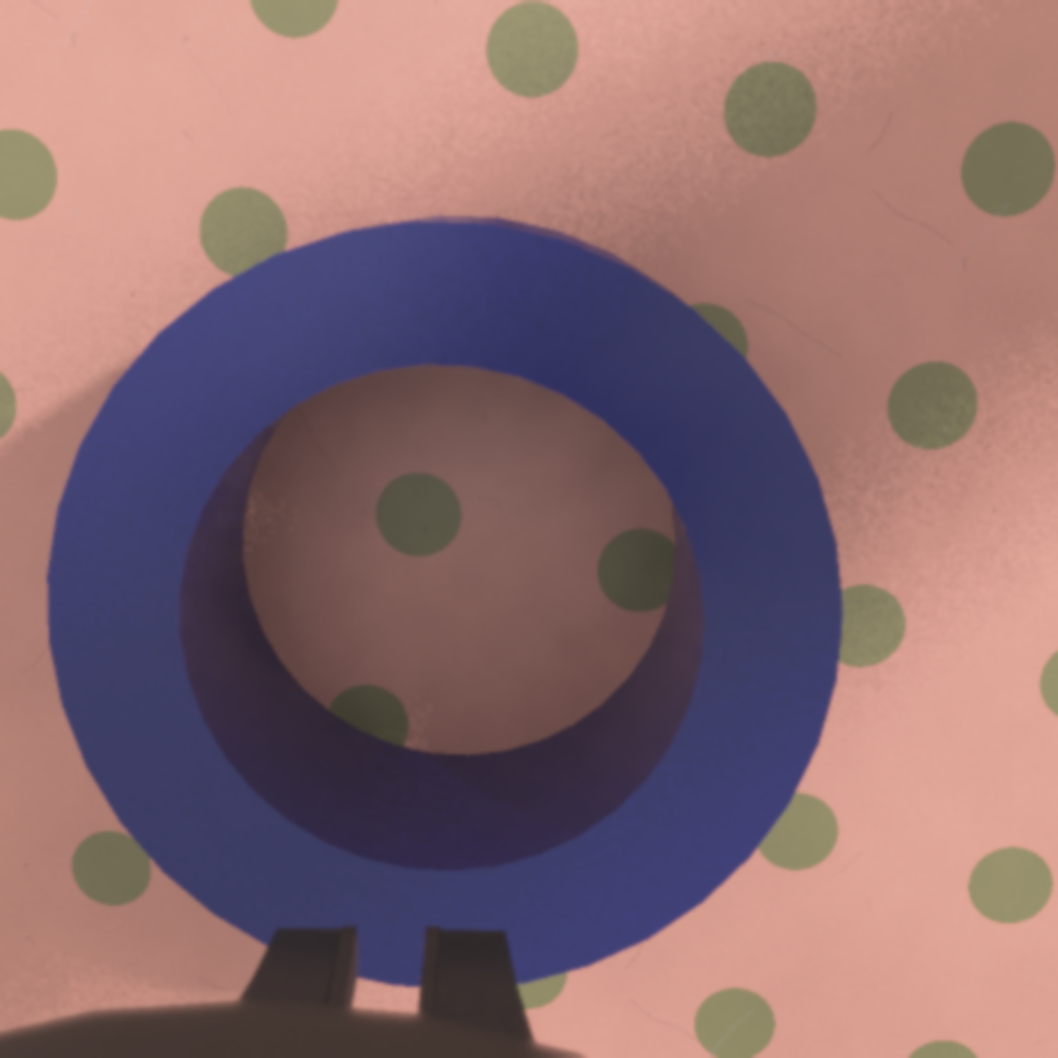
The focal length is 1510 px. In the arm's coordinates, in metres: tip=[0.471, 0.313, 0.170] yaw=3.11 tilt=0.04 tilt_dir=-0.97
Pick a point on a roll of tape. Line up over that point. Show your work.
Roll of tape: pixel (353, 799)
Going straight down, the gripper lands at: (463, 586)
Error right in the image ≈ -0.016 m
Error up in the image ≈ -0.028 m
Image right, in the arm's axes = (cos(yaw), sin(yaw)) = (cos(3.11), sin(3.11)) = (-1.000, 0.032)
Image up, in the arm's axes = (-sin(yaw), cos(yaw)) = (-0.032, -1.000)
Move = error right × image right + error up × image up = -0.016 × (-1.000, 0.032) + (-0.028) × (-0.032, -1.000) = (0.017, 0.027) m
Goal = tip + move = (0.471, 0.313) + (0.017, 0.027) = (0.488, 0.340) m
Length of the move = √(0.017² + 0.027²) = 0.032 m
Lined up before the move (within 0.02 m)? 0.032 ≥ 0.02, so no
